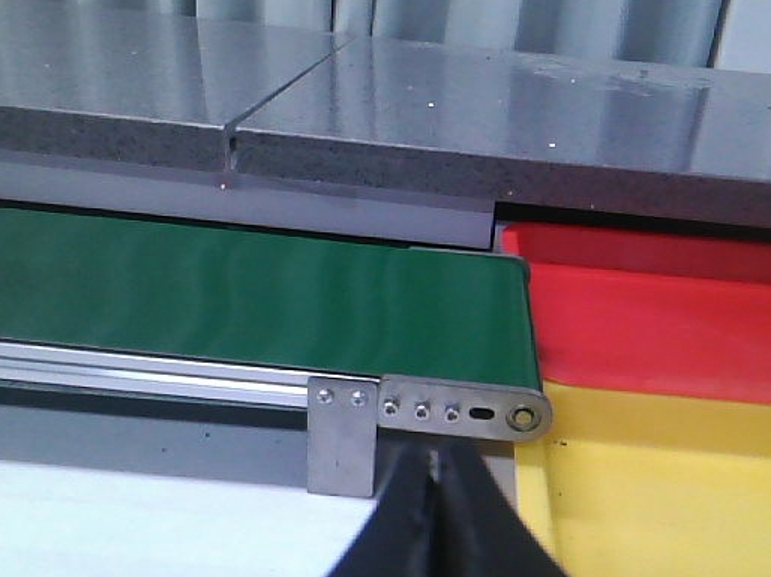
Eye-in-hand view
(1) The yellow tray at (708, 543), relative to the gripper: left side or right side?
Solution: right
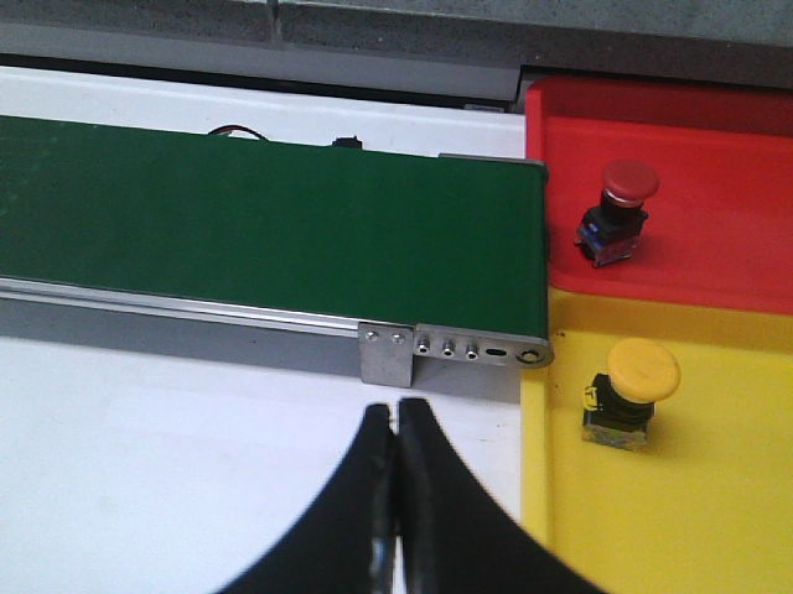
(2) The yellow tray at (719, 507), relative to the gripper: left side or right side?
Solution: right
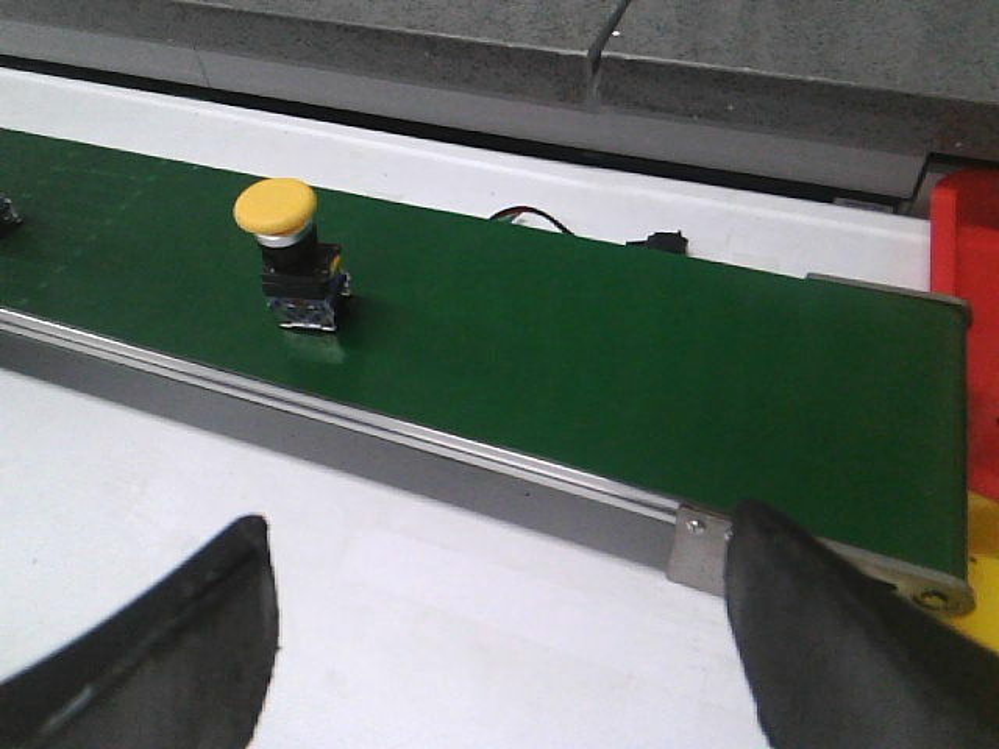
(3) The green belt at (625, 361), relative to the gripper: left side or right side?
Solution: right
